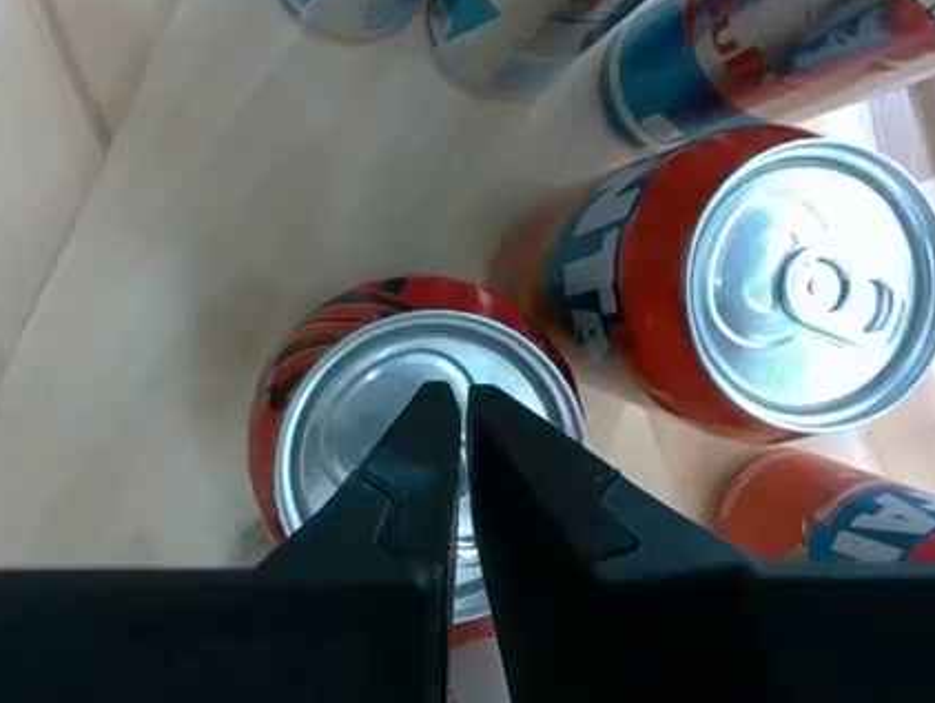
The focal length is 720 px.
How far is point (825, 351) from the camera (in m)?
0.133
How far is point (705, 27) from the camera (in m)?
0.181
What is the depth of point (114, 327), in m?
0.235
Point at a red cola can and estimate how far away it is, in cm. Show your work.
Location: (730, 273)
Edge pixels: (679, 416), (775, 128)
Span in the image = √((775 − 679)² + (416 − 128)²) = 304 px
Actual span ≈ 5.9 cm
Distance from the camera = focal length × actual span / span in the image = 720 × 5.9 / 304 = 14.0 cm
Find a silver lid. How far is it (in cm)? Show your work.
Location: (818, 280)
Edge pixels: (817, 140), (817, 431)
Span in the image = 431 − 140 = 291 px
Actual span ≈ 5.4 cm
Distance from the camera = focal length × actual span / span in the image = 720 × 5.4 / 291 = 13.4 cm
